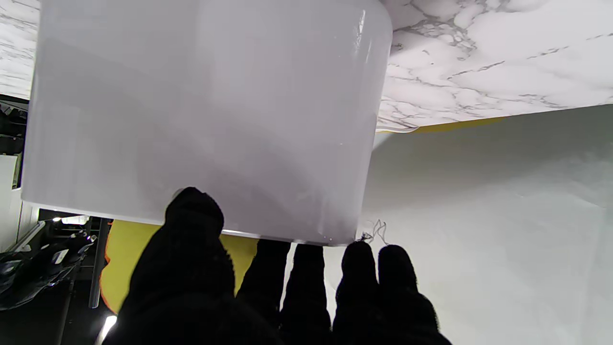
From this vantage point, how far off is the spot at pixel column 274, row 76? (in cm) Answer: Approximately 13.0 centimetres
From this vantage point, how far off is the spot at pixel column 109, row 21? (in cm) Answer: Approximately 11.7 centimetres
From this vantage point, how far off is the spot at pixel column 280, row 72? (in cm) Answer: Approximately 13.1 centimetres
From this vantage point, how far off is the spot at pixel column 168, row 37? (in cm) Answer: Approximately 12.1 centimetres
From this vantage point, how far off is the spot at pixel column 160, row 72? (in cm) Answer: Approximately 12.2 centimetres
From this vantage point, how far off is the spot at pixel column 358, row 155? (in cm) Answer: Approximately 14.8 centimetres
